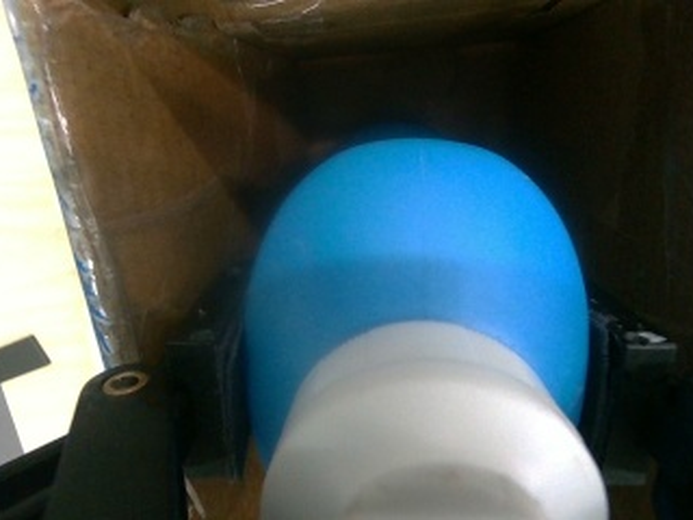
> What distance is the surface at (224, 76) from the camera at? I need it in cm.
11.1
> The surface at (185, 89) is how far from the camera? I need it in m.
0.092
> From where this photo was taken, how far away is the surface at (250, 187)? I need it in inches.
4.5
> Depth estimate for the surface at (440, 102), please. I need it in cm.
20.9
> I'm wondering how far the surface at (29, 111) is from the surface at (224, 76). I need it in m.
0.185
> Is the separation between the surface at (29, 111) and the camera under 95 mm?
No.
